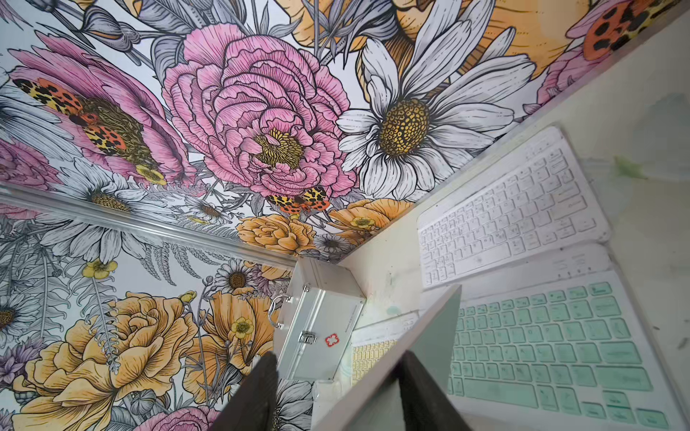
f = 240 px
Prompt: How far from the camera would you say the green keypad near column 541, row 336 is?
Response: 10.0 inches from the camera.

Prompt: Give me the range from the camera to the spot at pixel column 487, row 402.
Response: About 11.2 inches.

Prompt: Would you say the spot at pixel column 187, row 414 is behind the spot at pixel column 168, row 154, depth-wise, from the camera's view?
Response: yes

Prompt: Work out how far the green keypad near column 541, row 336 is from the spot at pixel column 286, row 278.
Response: Best guess: 28.5 inches.

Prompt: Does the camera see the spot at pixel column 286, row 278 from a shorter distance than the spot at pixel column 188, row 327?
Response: no

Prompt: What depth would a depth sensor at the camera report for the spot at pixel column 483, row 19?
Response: Close to 10.5 inches.

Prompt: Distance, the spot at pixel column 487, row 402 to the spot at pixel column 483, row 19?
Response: 16.0 inches

